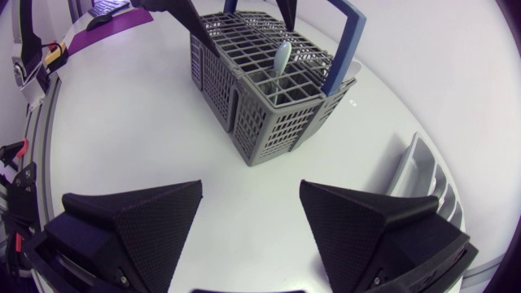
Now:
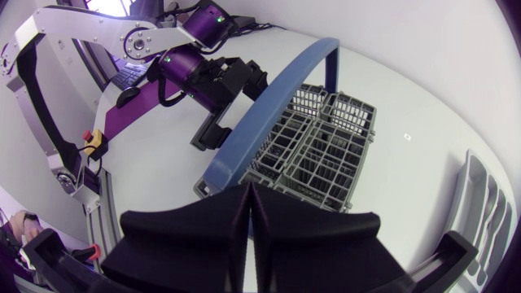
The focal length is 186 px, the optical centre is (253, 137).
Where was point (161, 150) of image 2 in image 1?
[114, 62]
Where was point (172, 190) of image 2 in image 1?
[112, 93]
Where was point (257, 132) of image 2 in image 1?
moved
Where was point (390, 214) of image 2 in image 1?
[324, 157]
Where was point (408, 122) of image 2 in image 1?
[356, 94]
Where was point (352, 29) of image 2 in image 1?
[326, 13]
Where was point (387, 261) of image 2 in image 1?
on the gripper
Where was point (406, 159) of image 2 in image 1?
[348, 119]
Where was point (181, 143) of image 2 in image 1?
[134, 58]
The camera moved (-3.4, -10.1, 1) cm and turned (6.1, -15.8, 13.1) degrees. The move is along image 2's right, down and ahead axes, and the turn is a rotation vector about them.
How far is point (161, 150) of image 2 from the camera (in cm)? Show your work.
Match in image 1: (114, 62)
Lens distortion: too large to triangulate
Estimated depth ≈ 41.0 cm
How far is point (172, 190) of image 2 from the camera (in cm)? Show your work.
Match in image 1: (112, 93)
Lens distortion: too large to triangulate
Estimated depth ≈ 33.3 cm
